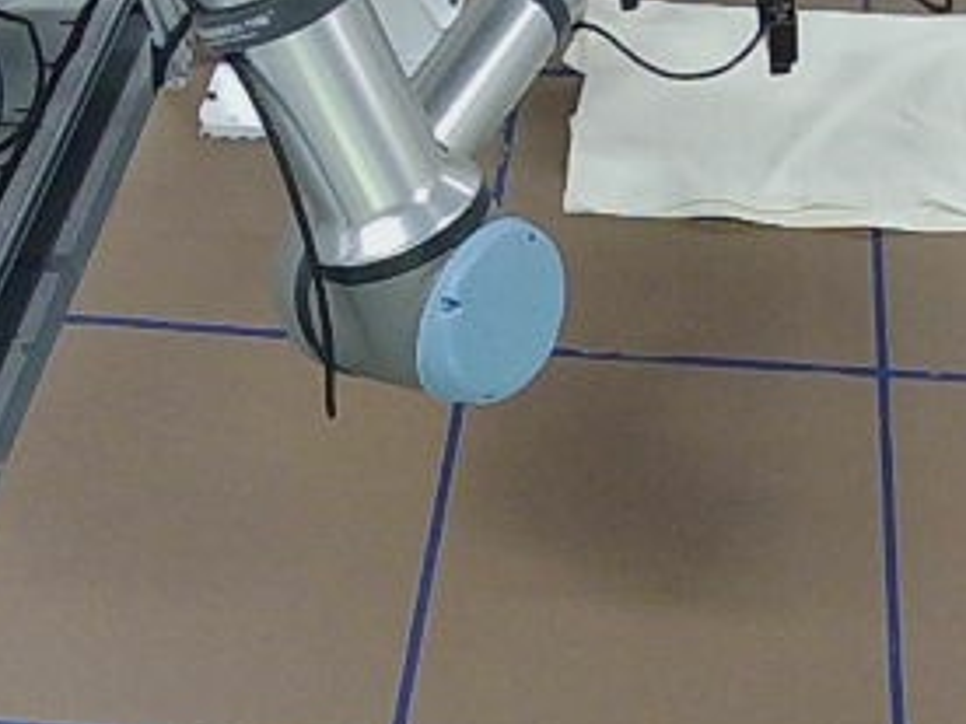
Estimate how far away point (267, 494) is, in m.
1.153
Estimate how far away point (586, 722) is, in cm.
103.3
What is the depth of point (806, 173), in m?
1.370
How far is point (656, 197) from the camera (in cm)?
135.4
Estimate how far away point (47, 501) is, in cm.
114.9
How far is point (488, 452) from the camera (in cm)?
118.4
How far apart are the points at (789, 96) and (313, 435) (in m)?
0.644
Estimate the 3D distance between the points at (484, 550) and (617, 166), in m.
0.469
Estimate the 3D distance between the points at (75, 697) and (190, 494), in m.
0.198
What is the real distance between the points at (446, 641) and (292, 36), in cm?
55.6
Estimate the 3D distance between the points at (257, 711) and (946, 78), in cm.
97.3
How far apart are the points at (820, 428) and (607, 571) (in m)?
0.245
